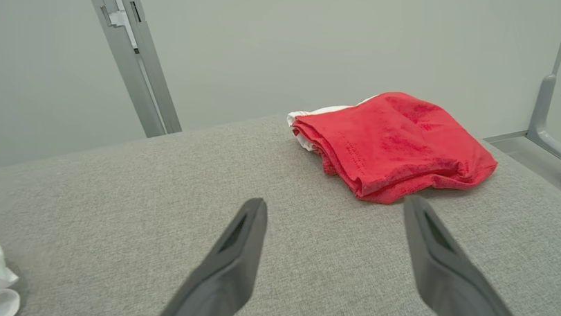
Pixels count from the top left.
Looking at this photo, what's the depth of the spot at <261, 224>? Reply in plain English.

The estimated depth of the spot at <261, 224> from the camera is 9.9 cm.

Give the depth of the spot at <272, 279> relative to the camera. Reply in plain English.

Measured from the camera, the spot at <272, 279> is 22.9 cm away.

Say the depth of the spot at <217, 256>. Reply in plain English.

By my estimate, the spot at <217, 256> is 8.4 cm from the camera.

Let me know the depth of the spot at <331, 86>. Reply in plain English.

The depth of the spot at <331, 86> is 79.2 cm.

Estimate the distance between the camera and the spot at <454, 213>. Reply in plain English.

The distance between the lens and the spot at <454, 213> is 26.2 cm.

